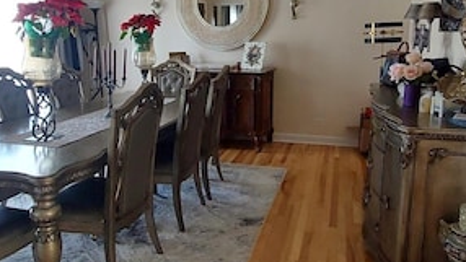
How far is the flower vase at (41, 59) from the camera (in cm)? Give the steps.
Edge pixels: (41, 37), (41, 82)
True size ≈ 22.5 cm
Apparent size = 82 - 37 = 45 px
Focal length ≈ 410 px
Depth = focal length · true size / apparent size = 410 · 22.5 / 45 = 205.0 cm
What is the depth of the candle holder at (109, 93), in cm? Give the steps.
Edge pixels: (107, 73), (110, 116)
True size ≈ 27.9 cm
Apparent size = √((110 - 107)² + (116 - 73)²) = 43 px
Depth = focal length · true size / apparent size = 410 · 27.9 / 43 = 266.0 cm
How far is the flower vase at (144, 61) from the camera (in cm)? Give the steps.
Edge pixels: (144, 42), (146, 80)
True size ≈ 31.3 cm
Apparent size = √((146 - 144)² + (80 - 42)²) = 38 px
Depth = focal length · true size / apparent size = 410 · 31.3 / 38 = 337.7 cm
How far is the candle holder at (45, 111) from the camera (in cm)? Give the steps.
Edge pixels: (44, 80), (43, 142)
True size ≈ 32.3 cm
Apparent size = √((44 - 43)² + (142 - 80)²) = 62 px
Depth = focal length · true size / apparent size = 410 · 32.3 / 62 = 213.6 cm
